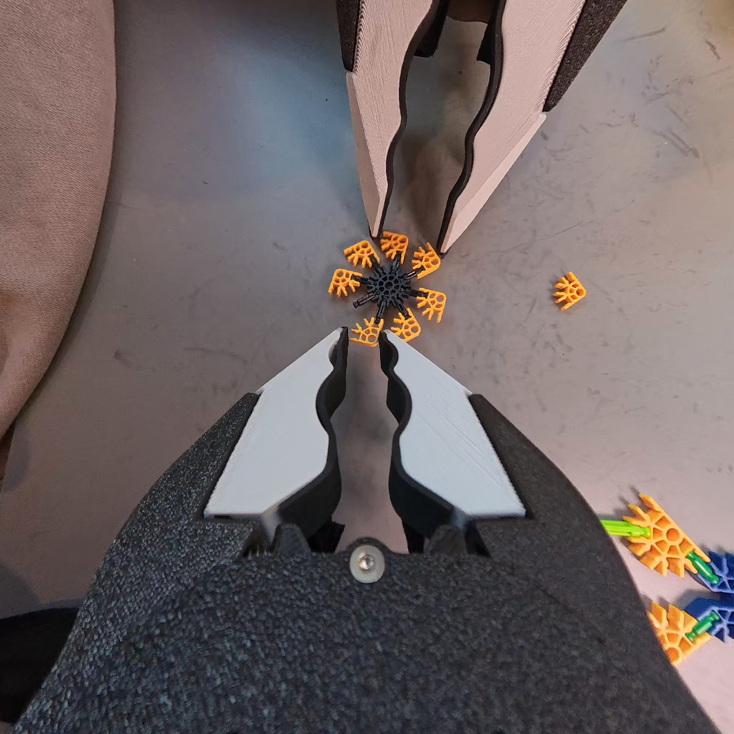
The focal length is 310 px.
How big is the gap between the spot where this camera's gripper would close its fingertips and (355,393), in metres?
0.030

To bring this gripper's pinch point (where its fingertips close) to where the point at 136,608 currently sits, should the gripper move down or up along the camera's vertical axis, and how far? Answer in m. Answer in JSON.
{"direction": "down", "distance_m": 0.053}

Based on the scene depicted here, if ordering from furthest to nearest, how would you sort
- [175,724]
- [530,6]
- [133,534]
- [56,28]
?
[56,28]
[530,6]
[133,534]
[175,724]

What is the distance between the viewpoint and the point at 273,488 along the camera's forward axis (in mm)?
68

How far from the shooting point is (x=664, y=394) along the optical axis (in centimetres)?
15.6

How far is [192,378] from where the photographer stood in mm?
165

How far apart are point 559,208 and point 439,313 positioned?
8.7 centimetres

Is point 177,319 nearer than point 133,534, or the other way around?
point 133,534

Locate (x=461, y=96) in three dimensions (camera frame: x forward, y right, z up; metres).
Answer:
(0.172, 0.053, 0.151)

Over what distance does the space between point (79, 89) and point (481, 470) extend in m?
0.244

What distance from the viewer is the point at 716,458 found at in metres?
0.153

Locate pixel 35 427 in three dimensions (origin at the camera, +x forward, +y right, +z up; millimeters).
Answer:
(166, -178, -33)

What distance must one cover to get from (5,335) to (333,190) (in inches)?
7.05

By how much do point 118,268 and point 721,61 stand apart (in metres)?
0.350

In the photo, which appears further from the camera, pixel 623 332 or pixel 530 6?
pixel 623 332

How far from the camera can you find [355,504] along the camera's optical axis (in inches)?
6.20

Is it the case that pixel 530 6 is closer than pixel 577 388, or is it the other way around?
pixel 530 6

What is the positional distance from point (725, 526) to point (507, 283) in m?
0.159

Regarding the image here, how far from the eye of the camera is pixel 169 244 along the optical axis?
171 mm

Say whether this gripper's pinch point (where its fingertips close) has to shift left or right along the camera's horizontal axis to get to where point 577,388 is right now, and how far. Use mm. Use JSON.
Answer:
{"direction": "right", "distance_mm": 108}

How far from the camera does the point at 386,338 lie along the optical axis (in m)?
0.128

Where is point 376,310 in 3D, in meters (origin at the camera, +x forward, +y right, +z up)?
(0.165, 0.005, 0.030)

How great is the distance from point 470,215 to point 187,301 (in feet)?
0.505

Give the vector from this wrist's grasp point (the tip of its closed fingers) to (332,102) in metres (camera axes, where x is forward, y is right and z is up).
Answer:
(0.022, -0.020, 0.136)

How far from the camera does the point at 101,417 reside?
16.5 centimetres

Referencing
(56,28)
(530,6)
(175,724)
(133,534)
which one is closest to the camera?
(175,724)

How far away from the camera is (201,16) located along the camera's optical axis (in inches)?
7.12
